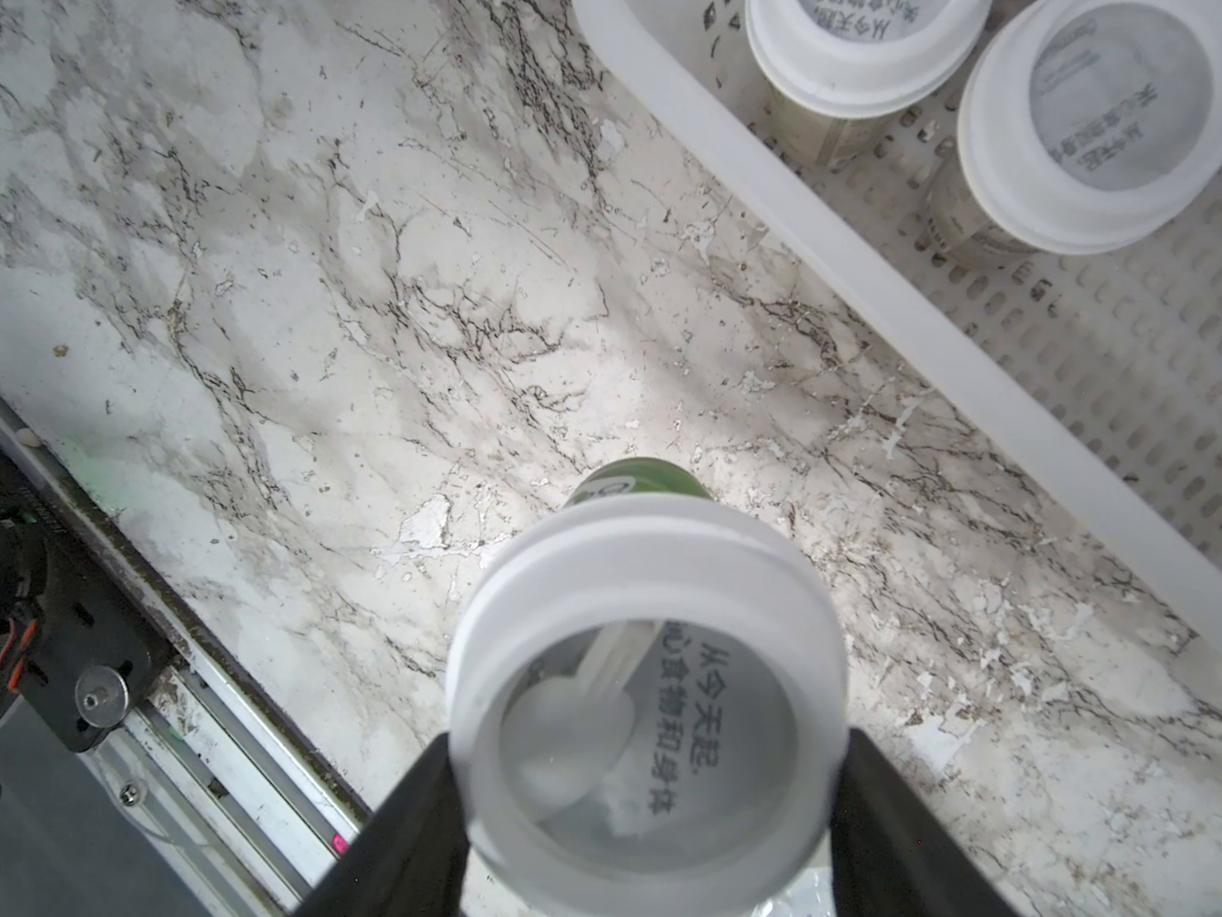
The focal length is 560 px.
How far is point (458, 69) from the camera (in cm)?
26.6
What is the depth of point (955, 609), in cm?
24.3
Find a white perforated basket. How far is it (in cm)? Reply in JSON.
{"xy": [1188, 375], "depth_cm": 22.7}
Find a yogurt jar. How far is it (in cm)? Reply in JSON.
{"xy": [864, 34], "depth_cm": 16.8}
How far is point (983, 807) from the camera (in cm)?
24.2
